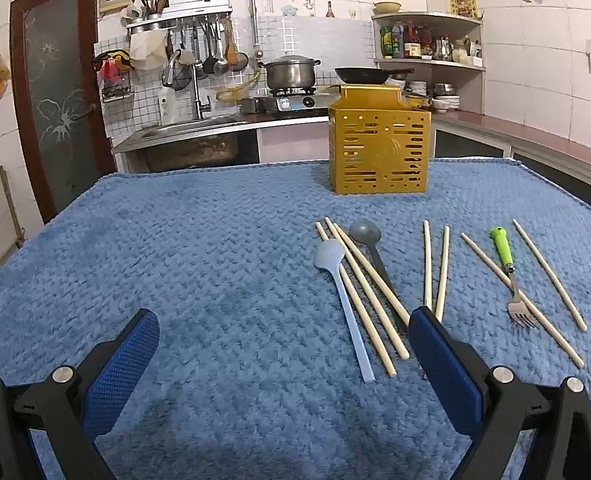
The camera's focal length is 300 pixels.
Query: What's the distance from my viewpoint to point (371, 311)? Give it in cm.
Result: Point (371, 311) sits about 23.7 cm away.
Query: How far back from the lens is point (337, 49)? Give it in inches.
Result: Close to 65.2 in.
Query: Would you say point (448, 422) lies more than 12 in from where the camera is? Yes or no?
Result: no
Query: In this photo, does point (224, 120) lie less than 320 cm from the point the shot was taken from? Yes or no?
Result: yes
